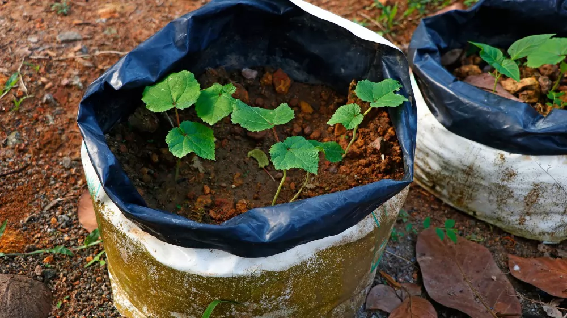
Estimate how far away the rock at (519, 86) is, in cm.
109.6
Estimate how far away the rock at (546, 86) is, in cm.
110.0
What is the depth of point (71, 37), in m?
1.203
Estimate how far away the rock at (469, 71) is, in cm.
112.1
